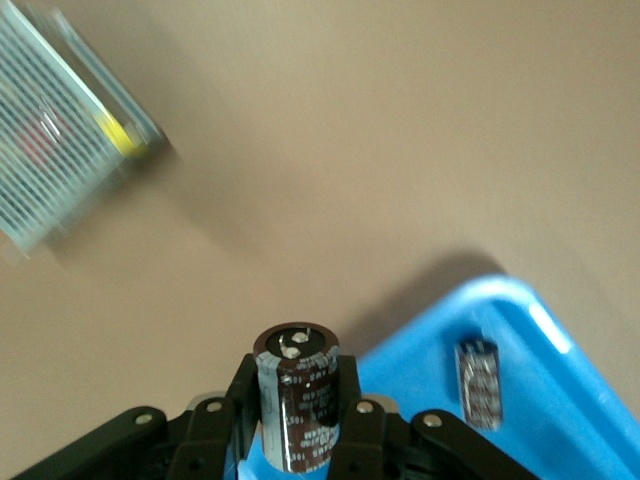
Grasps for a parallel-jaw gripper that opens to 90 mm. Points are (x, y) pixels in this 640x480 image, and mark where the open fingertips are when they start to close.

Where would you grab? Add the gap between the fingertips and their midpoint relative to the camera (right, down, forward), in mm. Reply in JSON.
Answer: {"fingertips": [[441, 380], [506, 374]], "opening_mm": 49, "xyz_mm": [115, 101, 293]}

